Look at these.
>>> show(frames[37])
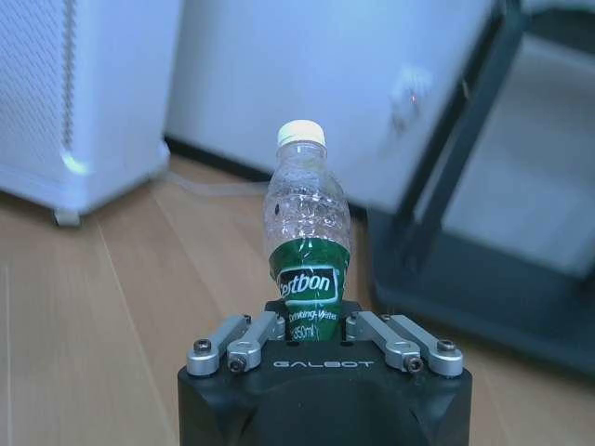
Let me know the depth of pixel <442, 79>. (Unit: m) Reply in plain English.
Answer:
In this image, the depth of pixel <442, 79> is roughly 0.877 m.
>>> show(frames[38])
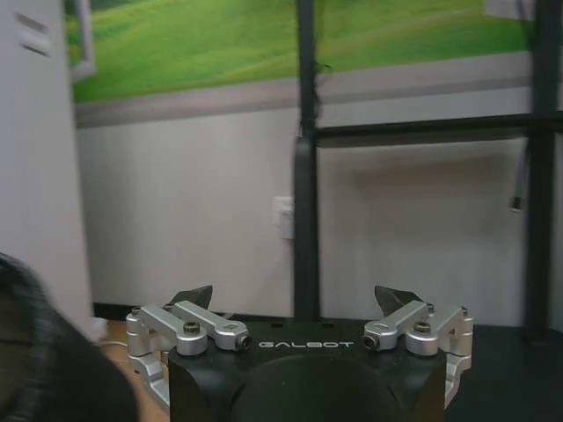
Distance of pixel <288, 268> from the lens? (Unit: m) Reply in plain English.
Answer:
Pixel <288, 268> appears at a camera distance of 1.042 m.
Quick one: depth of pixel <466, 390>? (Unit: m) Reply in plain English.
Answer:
The range from the camera to pixel <466, 390> is 0.639 m.
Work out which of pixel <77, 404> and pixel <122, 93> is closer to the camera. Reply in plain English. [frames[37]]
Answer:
In the depth comparison of pixel <77, 404> and pixel <122, 93>, the closer one is pixel <77, 404>.
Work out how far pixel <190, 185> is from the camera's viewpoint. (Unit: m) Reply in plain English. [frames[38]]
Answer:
Relative to the camera, pixel <190, 185> sits at a depth of 1.103 m.
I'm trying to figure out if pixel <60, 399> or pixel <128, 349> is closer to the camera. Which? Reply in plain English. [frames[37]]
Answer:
In the depth comparison of pixel <60, 399> and pixel <128, 349>, the closer one is pixel <60, 399>.
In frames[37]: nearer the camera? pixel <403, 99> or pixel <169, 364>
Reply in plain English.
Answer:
From the camera's viewpoint, the closer of pixel <403, 99> and pixel <169, 364> is pixel <169, 364>.
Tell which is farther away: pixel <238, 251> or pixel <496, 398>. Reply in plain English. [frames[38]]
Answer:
For pixel <238, 251> versus pixel <496, 398>, the deeper object is pixel <238, 251>.
